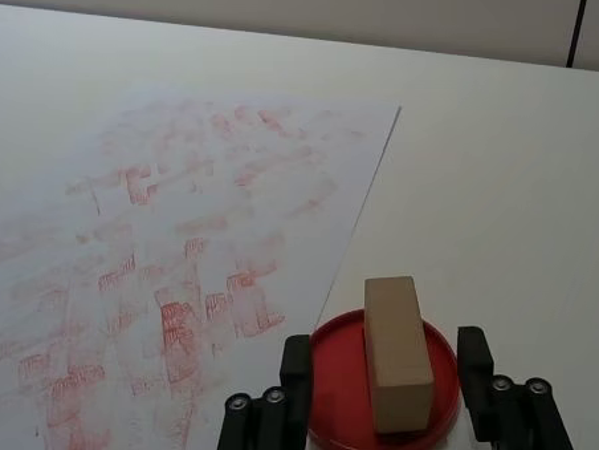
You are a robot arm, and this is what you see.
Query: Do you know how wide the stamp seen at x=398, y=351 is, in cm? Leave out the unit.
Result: 2.0
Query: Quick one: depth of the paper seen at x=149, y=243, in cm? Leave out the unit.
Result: 27.4
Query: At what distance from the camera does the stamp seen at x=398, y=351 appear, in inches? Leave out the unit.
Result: 6.7
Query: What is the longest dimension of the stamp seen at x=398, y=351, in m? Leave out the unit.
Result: 0.052
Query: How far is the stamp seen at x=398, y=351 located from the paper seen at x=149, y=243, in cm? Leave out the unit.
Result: 16.6
